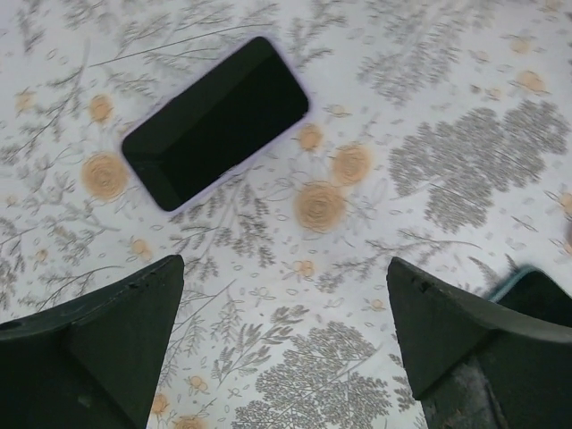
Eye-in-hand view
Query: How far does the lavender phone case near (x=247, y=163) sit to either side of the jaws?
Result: Left 1.2 inches.
